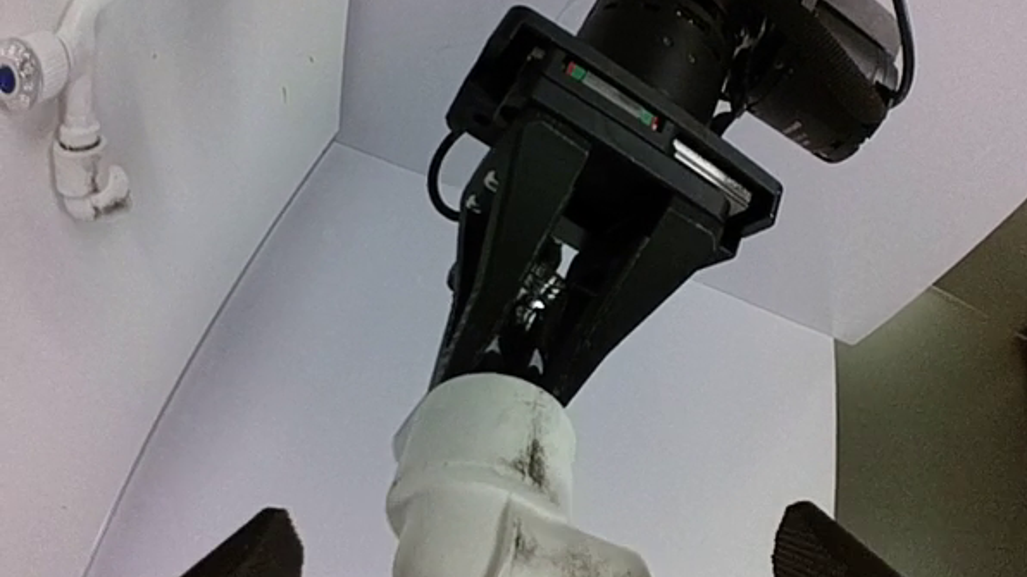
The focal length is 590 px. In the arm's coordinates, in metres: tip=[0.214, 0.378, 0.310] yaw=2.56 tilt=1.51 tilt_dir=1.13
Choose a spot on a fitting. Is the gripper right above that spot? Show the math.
Fitting: pixel (509, 519)
Spot straight below the gripper: (535, 535)
Gap right in the picture ≈ 0.005 m, after correcting for the viewing angle (in raw pixels, the point is left of the landing spot)
Gap up in the picture ≈ 0.003 m
Picture right, in the arm's axes = (cos(yaw), sin(yaw)) = (cos(2.56), sin(2.56)) = (-0.836, 0.549)
Picture up, in the arm's axes = (-sin(yaw), cos(yaw)) = (-0.549, -0.836)
Move = gap right × picture right + gap up × picture up = 0.005 × (-0.836, 0.549) + 0.003 × (-0.549, -0.836) = (-0.006, 0.000) m
Goal = tip + move = (0.214, 0.378) + (-0.006, 0.000) = (0.208, 0.378) m
Length of the move = √((-0.006)² + 0.000²) = 0.006 m
Lined up (within 0.02 m)? 0.006 < 0.02, so yes
